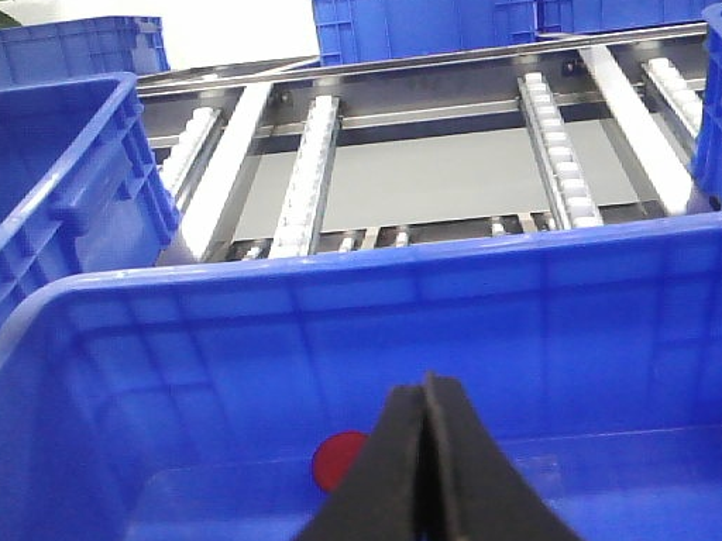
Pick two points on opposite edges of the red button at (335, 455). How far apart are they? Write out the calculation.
Actual size ≈ 3.2 cm
Edges: (317, 483), (350, 432)
Size in the image = √((350 - 317)² + (483 - 432)²) = 61 px
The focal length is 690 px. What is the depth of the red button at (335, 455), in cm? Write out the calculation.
Distance = focal length × actual size / size in the image = 690 × 3.2 / 61 = 36.2 cm
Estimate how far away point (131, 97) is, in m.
0.64
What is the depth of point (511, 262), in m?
0.38
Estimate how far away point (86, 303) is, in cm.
39.0
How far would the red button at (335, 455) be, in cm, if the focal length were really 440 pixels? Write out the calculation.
Distance = focal length × actual size / size in the image = 440 × 3.2 / 61 = 23.1 cm
